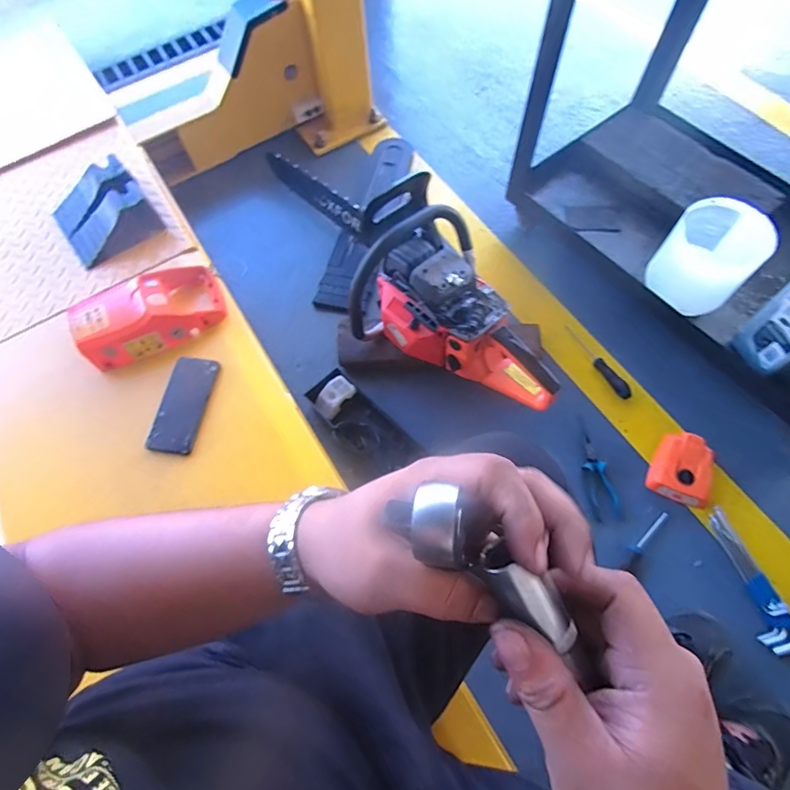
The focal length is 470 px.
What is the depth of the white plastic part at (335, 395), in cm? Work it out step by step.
Edge pixels: (348, 380), (319, 414)
Physical size across the view ≈ 9.2 cm
Apparent size = √((348 - 319)² + (414 - 380)²) = 45 px
Distance = focal length · physical size / apparent size = 470 · 9.2 / 45 = 96.1 cm
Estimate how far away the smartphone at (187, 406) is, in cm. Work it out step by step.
Edge pixels: (199, 358), (166, 454)
Physical size across the view ≈ 16.7 cm
Apparent size = √((199 - 166)² + (454 - 358)²) = 102 px
Distance = focal length · physical size / apparent size = 470 · 16.7 / 102 = 77.0 cm
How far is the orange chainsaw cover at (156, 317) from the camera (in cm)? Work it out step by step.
Edge pixels: (74, 344), (220, 286)
Physical size across the view ≈ 27.5 cm
Apparent size = √((220 - 74)² + (344 - 286)²) = 157 px
Distance = focal length · physical size / apparent size = 470 · 27.5 / 157 = 82.3 cm
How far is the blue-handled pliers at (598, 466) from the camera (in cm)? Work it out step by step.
Edge pixels: (581, 422), (614, 517)
Physical size across the view ≈ 18.7 cm
Apparent size = √((614 - 581)² + (517 - 422)²) = 101 px
Distance = focal length · physical size / apparent size = 470 · 18.7 / 101 = 87.0 cm
